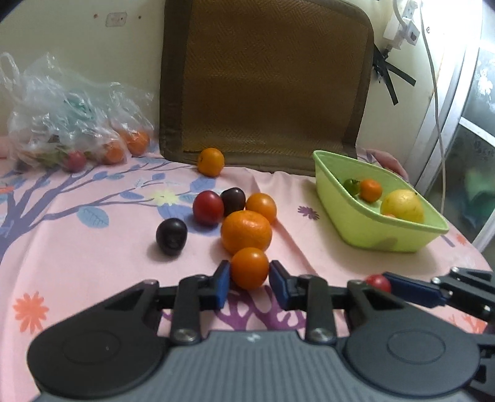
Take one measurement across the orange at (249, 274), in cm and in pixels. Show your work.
Real span ~ 2.9 cm
Edge pixels: (248, 247), (251, 290)
Span in pixels = sqrt((251 - 248)**2 + (290 - 247)**2) = 43 px
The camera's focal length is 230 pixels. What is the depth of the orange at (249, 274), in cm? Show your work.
Depth = focal length * real span / span in pixels = 230 * 2.9 / 43 = 15.5 cm
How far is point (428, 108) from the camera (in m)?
0.459
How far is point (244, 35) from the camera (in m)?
0.268
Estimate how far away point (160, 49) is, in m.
0.258
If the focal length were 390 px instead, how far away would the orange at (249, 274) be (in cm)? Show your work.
Depth = focal length * real span / span in pixels = 390 * 2.9 / 43 = 26.3 cm
